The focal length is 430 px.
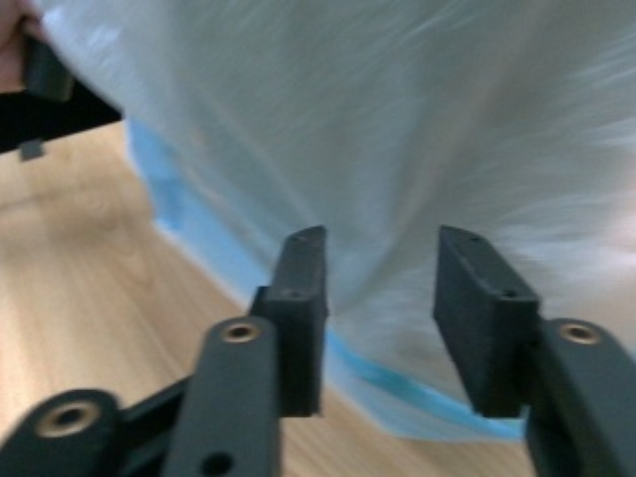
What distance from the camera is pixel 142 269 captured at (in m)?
0.278

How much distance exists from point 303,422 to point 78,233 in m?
0.228

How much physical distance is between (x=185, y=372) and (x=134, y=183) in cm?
21.7

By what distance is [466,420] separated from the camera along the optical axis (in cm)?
16.5

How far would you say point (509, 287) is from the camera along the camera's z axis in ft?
0.241

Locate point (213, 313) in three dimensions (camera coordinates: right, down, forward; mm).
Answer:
(-56, 41, 239)

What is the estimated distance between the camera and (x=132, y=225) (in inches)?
12.64

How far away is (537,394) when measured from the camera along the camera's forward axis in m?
0.066

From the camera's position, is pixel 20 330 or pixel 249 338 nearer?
pixel 249 338

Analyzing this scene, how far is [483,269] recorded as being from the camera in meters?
0.081

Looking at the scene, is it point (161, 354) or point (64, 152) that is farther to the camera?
point (64, 152)

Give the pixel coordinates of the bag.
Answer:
(481, 120)

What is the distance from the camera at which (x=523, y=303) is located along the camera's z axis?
0.069m

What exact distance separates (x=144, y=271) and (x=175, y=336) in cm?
6.6

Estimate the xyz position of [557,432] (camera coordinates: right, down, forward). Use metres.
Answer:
(0.035, 0.028, 0.061)

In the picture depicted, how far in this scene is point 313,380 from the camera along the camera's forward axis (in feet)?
0.254

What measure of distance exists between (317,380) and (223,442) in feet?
0.109

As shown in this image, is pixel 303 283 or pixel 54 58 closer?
pixel 303 283
